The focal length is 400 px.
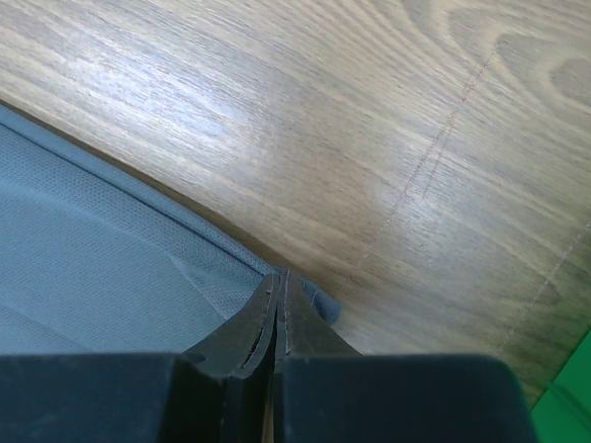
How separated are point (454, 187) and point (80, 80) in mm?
161

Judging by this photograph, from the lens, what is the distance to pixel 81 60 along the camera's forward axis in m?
0.167

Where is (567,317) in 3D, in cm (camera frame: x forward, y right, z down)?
(16.2, 11.2, 3.9)

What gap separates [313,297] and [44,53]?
153mm

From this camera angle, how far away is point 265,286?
0.127 meters

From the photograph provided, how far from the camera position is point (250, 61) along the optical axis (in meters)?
0.160

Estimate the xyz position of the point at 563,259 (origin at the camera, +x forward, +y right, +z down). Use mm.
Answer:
(159, 107, 15)

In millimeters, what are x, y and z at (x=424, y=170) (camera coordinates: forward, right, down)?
(159, 51, -20)

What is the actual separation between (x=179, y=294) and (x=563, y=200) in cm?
16.5

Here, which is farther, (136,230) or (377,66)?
(136,230)

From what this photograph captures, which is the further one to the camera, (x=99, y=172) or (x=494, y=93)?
(x=99, y=172)

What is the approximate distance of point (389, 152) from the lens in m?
0.159

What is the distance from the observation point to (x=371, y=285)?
0.552 ft

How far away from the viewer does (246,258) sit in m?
0.170

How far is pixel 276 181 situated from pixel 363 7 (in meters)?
0.074

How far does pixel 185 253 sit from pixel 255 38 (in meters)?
0.094

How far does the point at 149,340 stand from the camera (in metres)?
0.186

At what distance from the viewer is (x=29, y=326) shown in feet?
0.627

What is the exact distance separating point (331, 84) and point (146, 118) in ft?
0.255

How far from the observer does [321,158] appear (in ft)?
0.533
